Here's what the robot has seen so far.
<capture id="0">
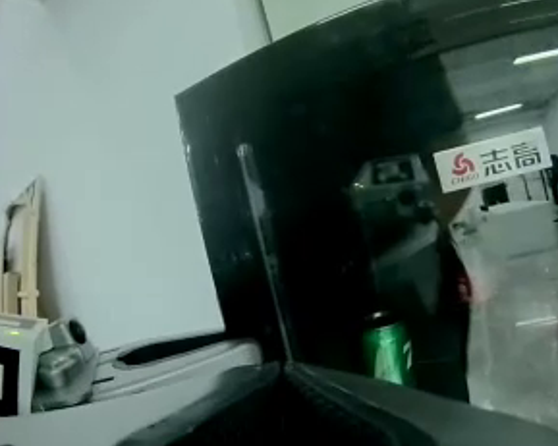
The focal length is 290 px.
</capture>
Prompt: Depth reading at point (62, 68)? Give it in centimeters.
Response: 118.7

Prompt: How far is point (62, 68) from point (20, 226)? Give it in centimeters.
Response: 87.5

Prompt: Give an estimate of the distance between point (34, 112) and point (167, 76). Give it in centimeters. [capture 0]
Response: 110.6

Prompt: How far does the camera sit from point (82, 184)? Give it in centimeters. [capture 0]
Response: 113.7

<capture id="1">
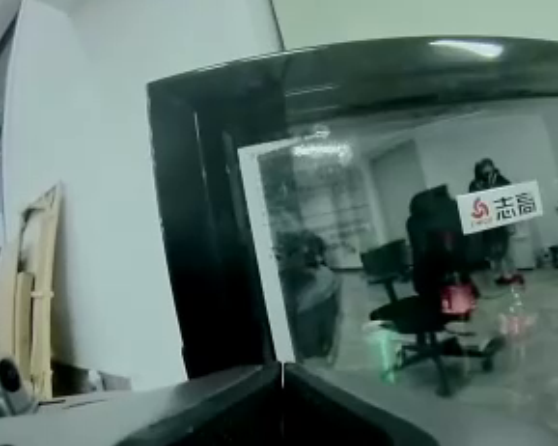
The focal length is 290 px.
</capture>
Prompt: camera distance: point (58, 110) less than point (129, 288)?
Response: no

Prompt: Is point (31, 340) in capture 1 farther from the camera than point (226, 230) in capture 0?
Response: yes

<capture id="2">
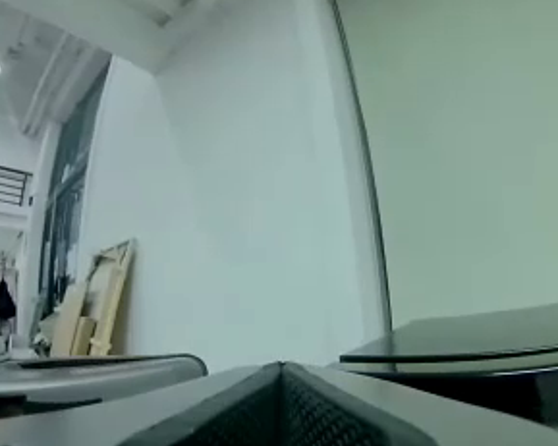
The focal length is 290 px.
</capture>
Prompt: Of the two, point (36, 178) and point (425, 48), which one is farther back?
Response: point (36, 178)

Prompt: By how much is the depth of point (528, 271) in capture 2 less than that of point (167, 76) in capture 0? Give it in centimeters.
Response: 25.5

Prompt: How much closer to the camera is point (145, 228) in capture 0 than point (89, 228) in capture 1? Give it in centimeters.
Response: 29.6

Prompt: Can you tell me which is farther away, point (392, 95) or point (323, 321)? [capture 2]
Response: point (392, 95)

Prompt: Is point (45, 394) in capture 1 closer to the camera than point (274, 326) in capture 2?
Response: no

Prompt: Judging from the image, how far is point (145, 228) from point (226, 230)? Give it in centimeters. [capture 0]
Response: 90.9

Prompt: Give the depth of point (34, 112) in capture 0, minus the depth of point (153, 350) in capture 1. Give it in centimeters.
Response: 21.8

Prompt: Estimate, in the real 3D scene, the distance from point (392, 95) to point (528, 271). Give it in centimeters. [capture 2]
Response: 75.2

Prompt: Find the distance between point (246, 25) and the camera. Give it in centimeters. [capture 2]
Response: 137.4

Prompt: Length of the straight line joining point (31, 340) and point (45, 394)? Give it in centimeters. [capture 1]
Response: 32.0

